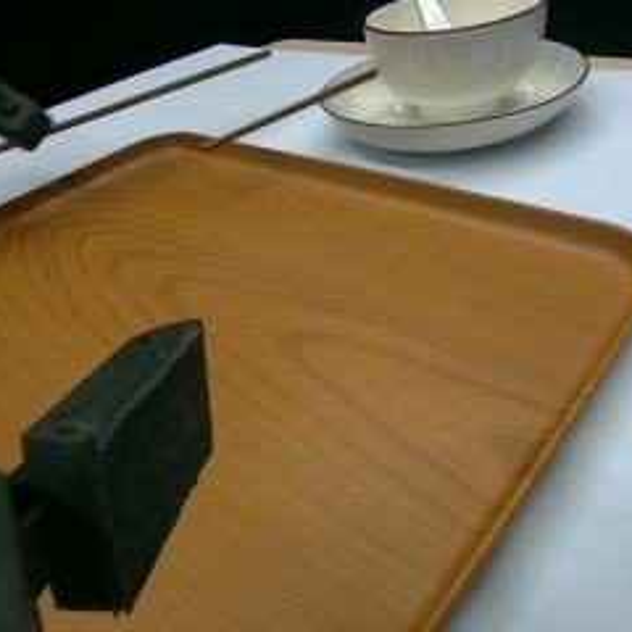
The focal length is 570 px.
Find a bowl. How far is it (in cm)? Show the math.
Pixel: (451, 69)
Edges: (375, 60), (535, 60)
Apparent size = 535 − 375 = 160 px
True size ≈ 9.9 cm
Depth = focal length × true size / apparent size = 570 × 9.9 / 160 = 35.3 cm
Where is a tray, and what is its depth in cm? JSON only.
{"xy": [417, 309], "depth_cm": 24.1}
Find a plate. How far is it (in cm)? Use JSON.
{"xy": [412, 130], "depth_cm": 32.8}
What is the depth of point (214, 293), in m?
0.272
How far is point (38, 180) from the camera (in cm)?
43.9
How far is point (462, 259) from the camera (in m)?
0.266
